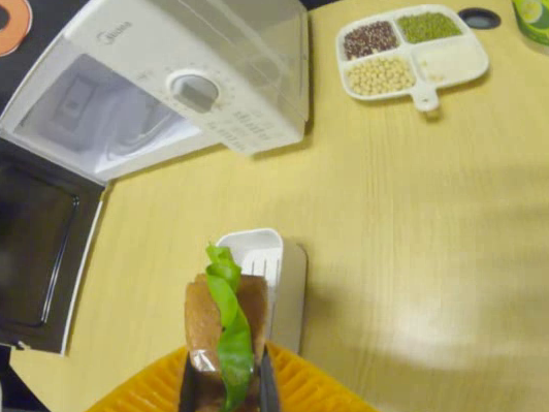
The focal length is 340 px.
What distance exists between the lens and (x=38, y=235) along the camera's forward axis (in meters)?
0.455

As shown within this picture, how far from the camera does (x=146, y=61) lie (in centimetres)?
22.3

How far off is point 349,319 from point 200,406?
167 millimetres

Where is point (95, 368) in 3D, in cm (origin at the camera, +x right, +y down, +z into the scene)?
(-26.3, 28.4, 39.2)

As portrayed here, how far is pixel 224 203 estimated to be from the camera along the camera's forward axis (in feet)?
1.257

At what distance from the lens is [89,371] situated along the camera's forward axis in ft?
1.307

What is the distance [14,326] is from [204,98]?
513 millimetres

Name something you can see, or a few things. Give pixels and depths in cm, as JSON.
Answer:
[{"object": "counter", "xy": [480, 253], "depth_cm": 21.4}, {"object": "sandwich", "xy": [227, 329], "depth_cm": 12.5}]

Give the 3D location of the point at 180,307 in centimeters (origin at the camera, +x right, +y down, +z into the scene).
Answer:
(-10.6, 13.3, 35.3)

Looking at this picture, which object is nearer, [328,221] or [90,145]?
[328,221]

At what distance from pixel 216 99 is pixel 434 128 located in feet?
0.665

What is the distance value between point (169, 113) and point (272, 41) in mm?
208

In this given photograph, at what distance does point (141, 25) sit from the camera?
0.609ft

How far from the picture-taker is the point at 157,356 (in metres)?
0.337

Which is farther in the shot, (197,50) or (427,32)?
(427,32)

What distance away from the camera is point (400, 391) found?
196mm

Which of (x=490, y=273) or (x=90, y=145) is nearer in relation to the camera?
(x=490, y=273)

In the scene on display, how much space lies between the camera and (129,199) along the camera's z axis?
51.1 centimetres
